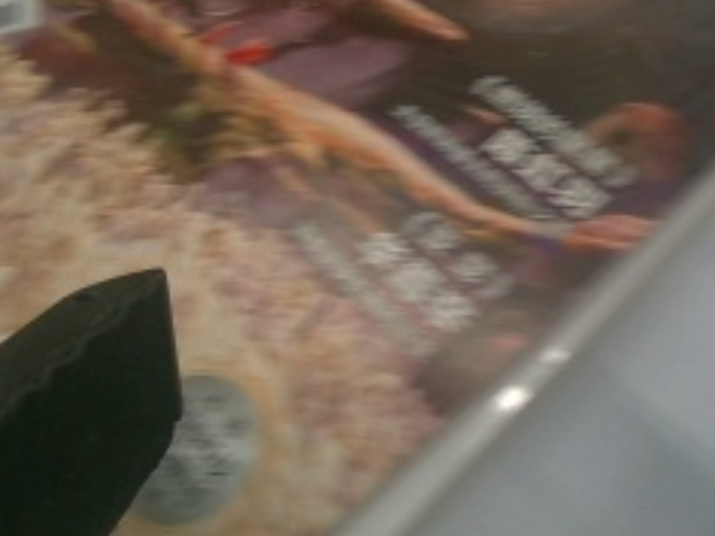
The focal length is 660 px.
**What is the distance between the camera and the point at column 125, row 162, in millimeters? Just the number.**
145

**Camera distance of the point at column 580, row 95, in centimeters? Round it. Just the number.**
13

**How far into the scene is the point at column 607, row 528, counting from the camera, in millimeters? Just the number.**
113

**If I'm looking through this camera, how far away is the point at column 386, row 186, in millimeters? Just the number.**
130

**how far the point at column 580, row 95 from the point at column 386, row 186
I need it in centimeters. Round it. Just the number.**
5

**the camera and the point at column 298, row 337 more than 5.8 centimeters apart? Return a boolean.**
True

